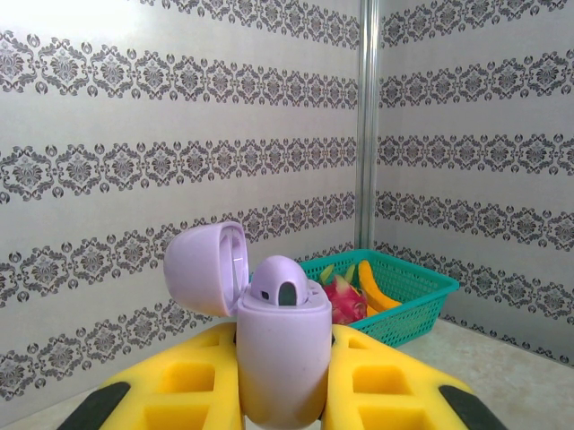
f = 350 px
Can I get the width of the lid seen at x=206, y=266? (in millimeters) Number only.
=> 20
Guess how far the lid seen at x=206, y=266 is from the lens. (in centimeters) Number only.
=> 7.7
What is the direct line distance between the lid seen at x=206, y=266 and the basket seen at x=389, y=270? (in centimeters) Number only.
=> 75.5
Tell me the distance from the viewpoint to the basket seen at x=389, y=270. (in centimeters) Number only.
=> 77.9
